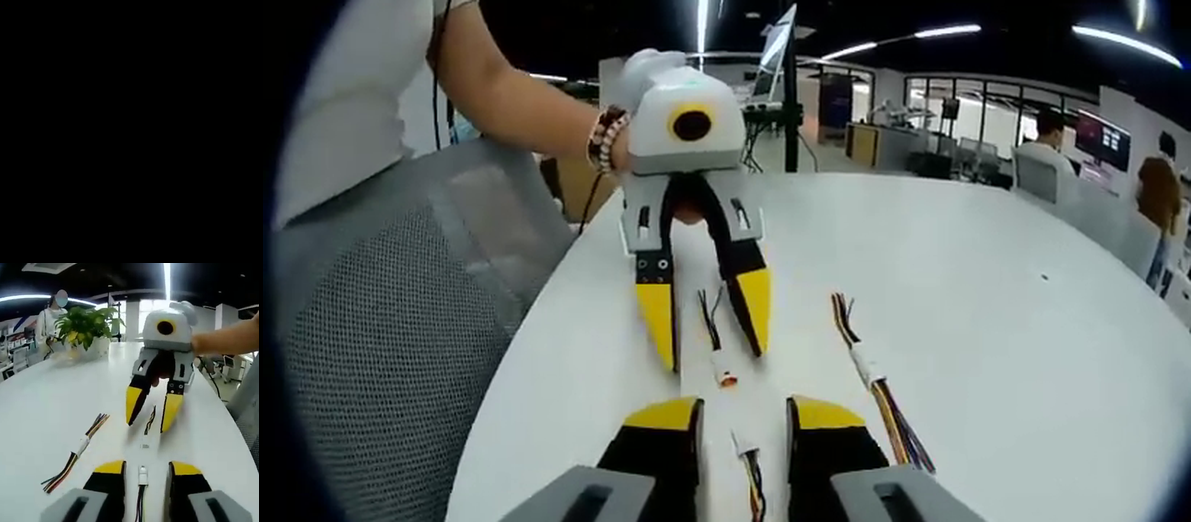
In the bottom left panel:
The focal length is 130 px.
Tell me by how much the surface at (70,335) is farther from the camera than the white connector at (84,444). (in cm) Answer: Estimated 36.7 cm.
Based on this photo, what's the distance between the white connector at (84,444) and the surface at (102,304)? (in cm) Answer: My estimate is 650.8 cm.
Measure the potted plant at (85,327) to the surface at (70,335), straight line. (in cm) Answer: ~8.2 cm
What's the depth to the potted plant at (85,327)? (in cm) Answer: Roughly 54.9 cm from the viewpoint.
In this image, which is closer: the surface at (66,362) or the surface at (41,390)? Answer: Closer: the surface at (41,390)
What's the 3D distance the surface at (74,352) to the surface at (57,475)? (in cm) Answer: Around 63.3 cm.
